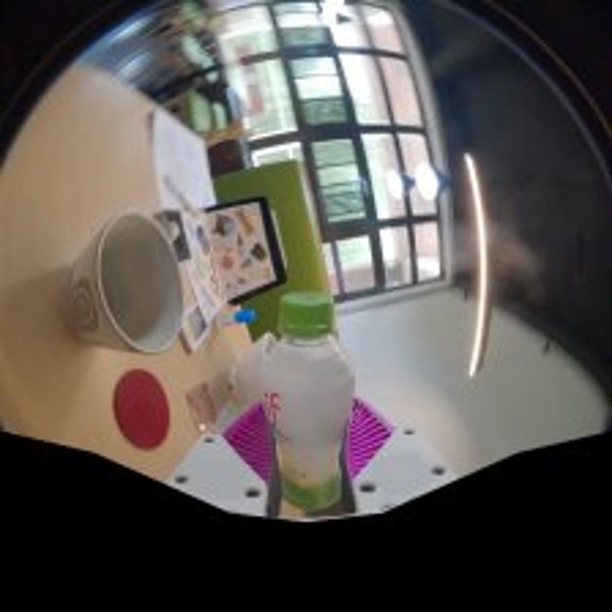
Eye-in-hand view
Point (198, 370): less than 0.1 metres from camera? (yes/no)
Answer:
no
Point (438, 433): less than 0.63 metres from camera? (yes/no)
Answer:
no
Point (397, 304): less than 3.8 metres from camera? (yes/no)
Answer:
yes
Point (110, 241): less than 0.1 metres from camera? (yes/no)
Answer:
no
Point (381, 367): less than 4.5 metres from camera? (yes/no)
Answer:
yes
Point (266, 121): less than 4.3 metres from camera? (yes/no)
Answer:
yes
